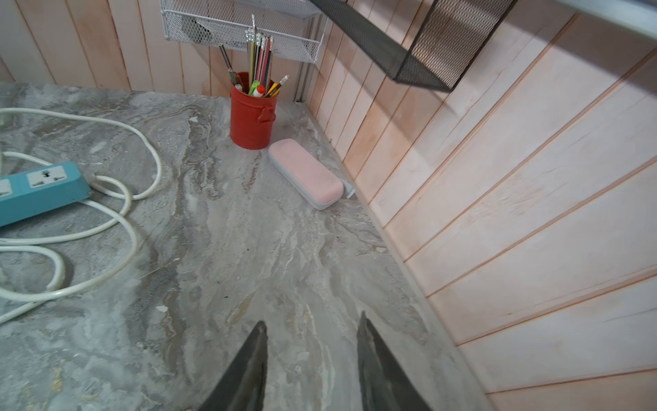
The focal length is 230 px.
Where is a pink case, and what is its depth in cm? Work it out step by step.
Location: (306, 174)
Endpoints: (269, 145), (337, 200)
Size in the image = √((337 - 269)² + (200 - 145)²) = 87 px
Physical size ≈ 17.7 cm
Depth = focal length × physical size / size in the image = 230 × 17.7 / 87 = 46.8 cm
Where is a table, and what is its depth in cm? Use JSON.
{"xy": [267, 231], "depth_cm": 39.3}
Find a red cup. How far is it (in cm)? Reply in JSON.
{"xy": [250, 117], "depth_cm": 45.5}
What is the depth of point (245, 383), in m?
0.06
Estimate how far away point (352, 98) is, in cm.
55.2
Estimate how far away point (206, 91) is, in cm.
63.3
